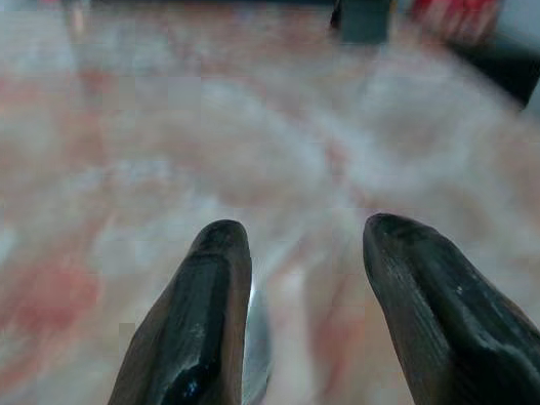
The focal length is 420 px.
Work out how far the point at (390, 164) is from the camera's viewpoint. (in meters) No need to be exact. Roughly 0.29 meters.
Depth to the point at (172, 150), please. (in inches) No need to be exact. Somewhere near 11 inches.
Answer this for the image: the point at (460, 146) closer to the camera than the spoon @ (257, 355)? nope
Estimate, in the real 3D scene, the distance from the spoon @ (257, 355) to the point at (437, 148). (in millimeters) Estimated: 218 millimeters.
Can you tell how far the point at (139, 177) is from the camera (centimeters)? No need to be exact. The point at (139, 177) sits about 26 centimeters away.
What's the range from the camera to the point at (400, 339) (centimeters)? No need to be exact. About 8 centimeters.
